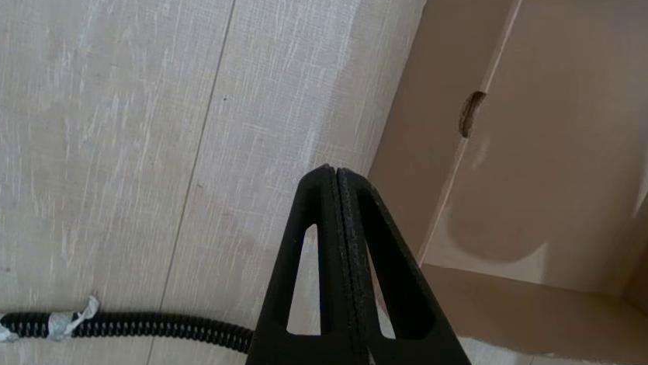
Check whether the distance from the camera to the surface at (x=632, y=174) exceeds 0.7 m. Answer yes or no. No
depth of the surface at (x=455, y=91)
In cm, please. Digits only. 33.4
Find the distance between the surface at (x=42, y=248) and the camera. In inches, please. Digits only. 15.2
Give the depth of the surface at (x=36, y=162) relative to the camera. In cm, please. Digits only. 37.0
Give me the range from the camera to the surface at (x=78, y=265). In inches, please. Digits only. 15.7
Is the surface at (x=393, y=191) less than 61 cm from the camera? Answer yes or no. Yes
